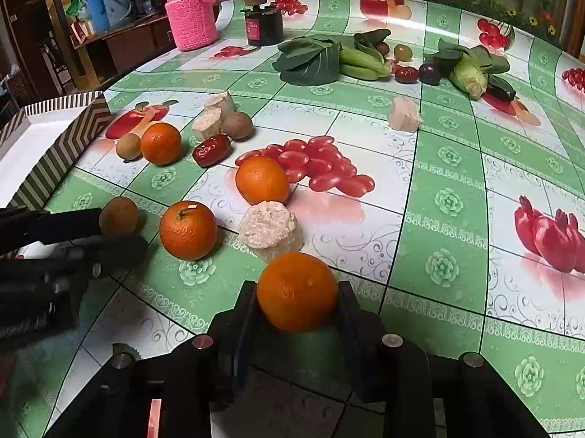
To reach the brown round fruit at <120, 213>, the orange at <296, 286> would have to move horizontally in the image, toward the left.
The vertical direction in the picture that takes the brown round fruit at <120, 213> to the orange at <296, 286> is down.
